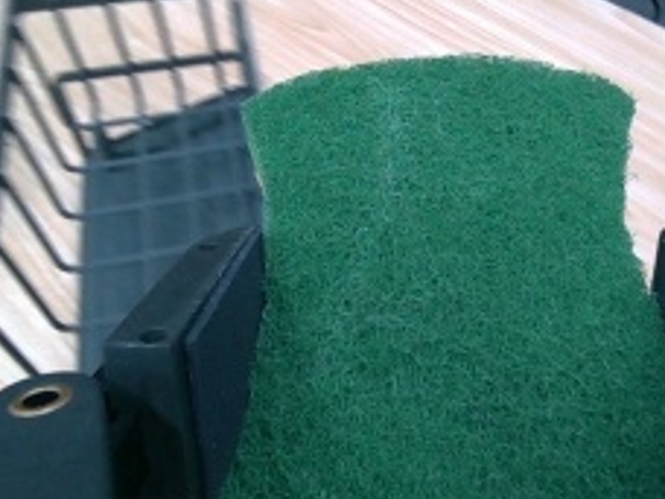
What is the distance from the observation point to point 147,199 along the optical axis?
0.29m

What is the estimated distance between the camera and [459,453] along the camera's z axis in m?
0.08

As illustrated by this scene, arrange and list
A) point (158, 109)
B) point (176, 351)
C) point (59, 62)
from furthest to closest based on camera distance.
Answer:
point (59, 62)
point (158, 109)
point (176, 351)

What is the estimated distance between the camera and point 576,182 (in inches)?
3.83

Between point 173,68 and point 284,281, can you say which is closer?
point 284,281

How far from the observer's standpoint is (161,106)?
0.38m

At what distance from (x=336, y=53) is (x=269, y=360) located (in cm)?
34.0

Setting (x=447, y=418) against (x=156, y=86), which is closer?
(x=447, y=418)

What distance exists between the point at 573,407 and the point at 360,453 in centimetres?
3.0

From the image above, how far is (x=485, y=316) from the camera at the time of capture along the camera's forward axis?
3.55 inches

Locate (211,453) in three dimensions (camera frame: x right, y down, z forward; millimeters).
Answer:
(-14, 25, 79)

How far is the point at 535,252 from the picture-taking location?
0.305ft

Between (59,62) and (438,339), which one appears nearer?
(438,339)

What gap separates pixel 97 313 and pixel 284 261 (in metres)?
0.18

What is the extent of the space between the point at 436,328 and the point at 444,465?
1.9 cm

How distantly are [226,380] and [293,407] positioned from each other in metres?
0.01

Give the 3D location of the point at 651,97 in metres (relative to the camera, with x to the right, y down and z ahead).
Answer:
(0.200, -0.095, 0.376)

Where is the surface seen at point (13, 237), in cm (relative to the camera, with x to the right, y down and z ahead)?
(-15.2, -0.6, 32.4)

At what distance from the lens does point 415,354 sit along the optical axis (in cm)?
9.0

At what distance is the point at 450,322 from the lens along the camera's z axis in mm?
90

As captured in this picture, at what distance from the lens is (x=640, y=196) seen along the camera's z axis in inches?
12.93

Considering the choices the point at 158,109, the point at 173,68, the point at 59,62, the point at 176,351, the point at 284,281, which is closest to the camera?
the point at 176,351

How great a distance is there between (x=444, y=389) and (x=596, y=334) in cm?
2.4
